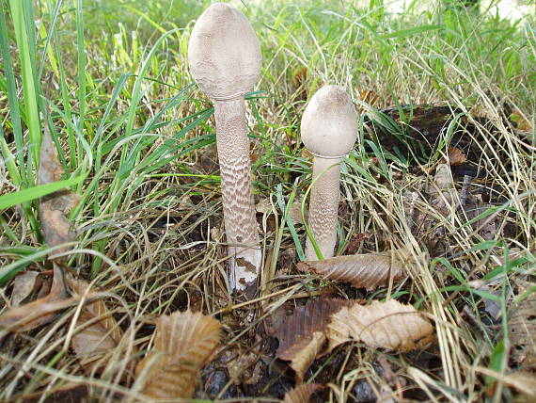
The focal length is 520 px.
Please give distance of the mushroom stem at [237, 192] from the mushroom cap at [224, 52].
9.7 centimetres

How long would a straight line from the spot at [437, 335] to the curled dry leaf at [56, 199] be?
24.6 centimetres

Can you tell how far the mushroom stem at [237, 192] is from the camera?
36.0 centimetres

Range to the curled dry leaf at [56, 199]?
32.5 centimetres

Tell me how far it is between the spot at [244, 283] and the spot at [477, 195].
21.6 centimetres

